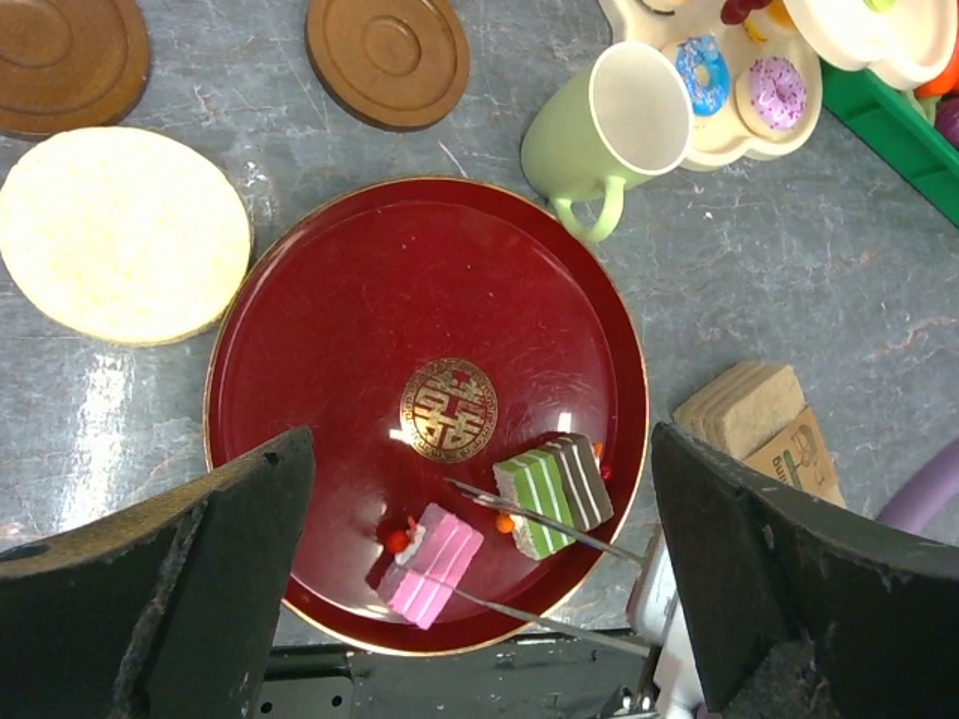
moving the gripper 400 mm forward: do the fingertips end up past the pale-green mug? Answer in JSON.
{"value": true}
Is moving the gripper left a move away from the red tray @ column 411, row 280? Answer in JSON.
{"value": false}
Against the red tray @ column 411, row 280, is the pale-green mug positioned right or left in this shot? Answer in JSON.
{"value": "right"}
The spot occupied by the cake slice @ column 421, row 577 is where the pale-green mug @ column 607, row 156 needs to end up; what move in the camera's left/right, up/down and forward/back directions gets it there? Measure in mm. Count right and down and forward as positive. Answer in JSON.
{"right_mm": -111, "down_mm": 251, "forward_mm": 6}
